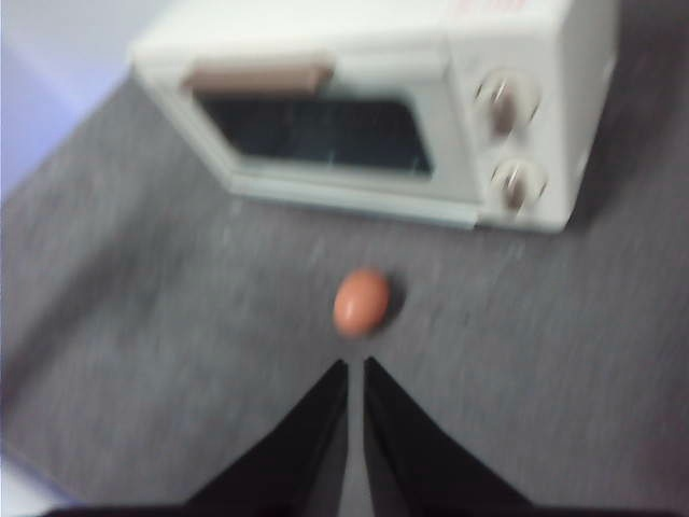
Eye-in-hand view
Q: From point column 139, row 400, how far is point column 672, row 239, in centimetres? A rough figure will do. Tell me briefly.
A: ~47 centimeters
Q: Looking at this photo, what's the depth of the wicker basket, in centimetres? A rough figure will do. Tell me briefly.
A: There isn't a wicker basket in this view.
